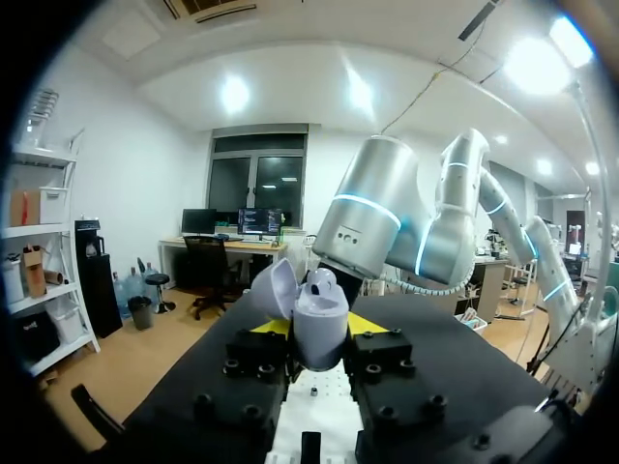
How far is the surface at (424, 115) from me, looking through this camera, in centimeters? The surface at (424, 115) sits about 208.9 centimeters away.
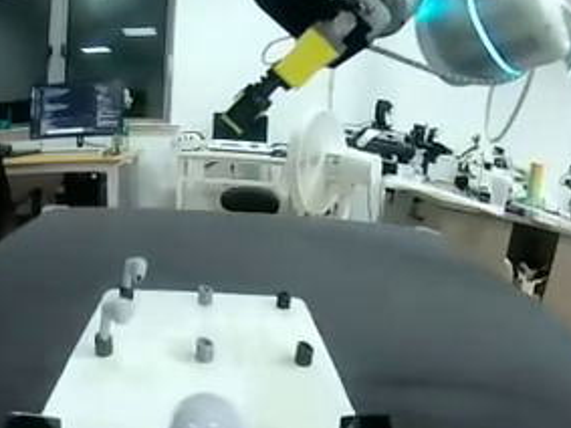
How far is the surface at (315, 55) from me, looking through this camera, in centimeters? The surface at (315, 55) sits about 28.5 centimeters away.
